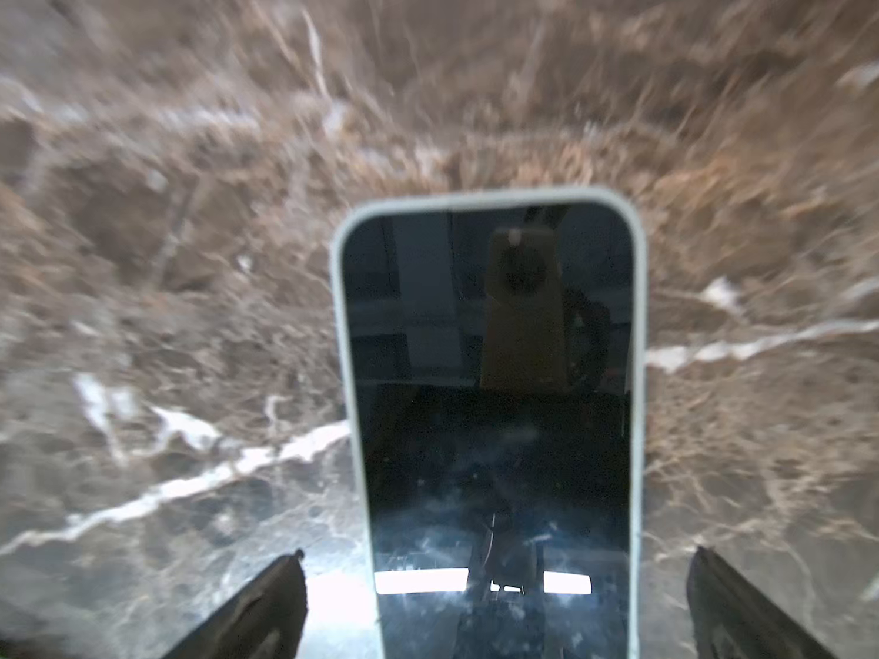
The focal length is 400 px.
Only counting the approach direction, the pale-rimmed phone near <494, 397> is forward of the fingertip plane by 3.0 centimetres.
